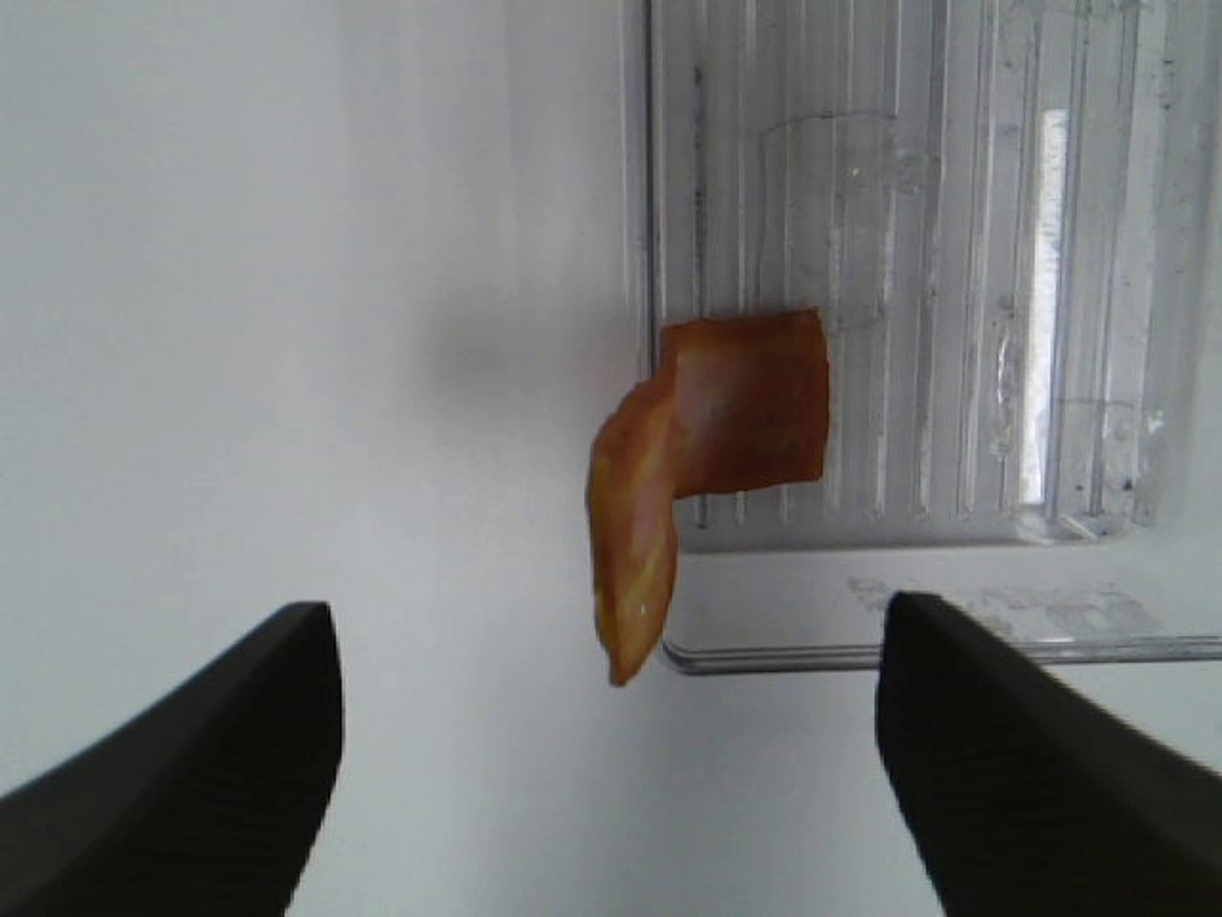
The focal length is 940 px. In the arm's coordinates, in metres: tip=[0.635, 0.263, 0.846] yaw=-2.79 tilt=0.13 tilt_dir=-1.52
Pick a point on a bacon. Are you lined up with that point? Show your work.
Bacon: at (695, 449)
Where the gripper would land: (598, 592)
Gap right in the image: about 0.028 m
Gap up in the image: about -0.002 m
Image right, in the arm's axes = (cos(yaw), sin(yaw)) = (cos(-2.79), sin(-2.79)) = (-0.939, -0.344)
Image up, in the arm's axes = (-sin(yaw), cos(yaw)) = (0.344, -0.939)
Move = gap right * image right + gap up * image up = 0.028 * (-0.939, -0.344) + (-0.002) * (0.344, -0.939) = (-0.027, -0.008) m
Target = tip + move = (0.635, 0.263) + (-0.027, -0.008) = (0.608, 0.255) m
Length of the move = sqrt((-0.027)^2 + (-0.008)^2) = 0.028 m
Lined up (within 0.02 m)? 0.028 >= 0.02, so no
